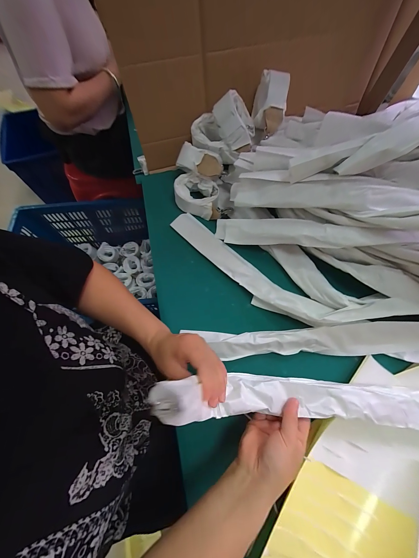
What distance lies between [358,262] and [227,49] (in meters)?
0.50

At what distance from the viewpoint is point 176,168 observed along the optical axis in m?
0.56

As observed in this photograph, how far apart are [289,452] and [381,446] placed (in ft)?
0.62

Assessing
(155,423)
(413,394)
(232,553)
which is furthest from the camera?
(155,423)

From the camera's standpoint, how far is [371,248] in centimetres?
38.1

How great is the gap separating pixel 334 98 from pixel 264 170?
40.9 cm

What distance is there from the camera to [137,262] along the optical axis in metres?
1.17

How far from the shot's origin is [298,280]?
429 millimetres

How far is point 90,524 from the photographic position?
18.3cm

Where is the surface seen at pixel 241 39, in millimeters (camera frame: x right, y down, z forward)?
(61, -456, 407)

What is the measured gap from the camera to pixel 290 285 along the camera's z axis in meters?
0.43

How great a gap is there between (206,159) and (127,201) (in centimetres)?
63.8

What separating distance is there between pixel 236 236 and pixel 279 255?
9.7 centimetres

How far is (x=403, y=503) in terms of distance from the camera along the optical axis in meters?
0.29

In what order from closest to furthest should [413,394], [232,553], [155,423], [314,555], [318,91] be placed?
[232,553] → [314,555] → [413,394] → [155,423] → [318,91]

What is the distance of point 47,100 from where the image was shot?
0.56 m

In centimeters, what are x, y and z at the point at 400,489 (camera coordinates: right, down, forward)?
(26.6, 29.3, 29.8)

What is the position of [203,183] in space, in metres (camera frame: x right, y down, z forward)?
(-0.013, -0.220, 0.493)

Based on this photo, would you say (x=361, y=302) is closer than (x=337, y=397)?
No

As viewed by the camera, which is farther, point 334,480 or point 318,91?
point 318,91

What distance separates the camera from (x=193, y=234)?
1.582 ft

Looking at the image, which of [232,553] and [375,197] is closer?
[232,553]

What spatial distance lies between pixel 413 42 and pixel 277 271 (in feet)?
1.69
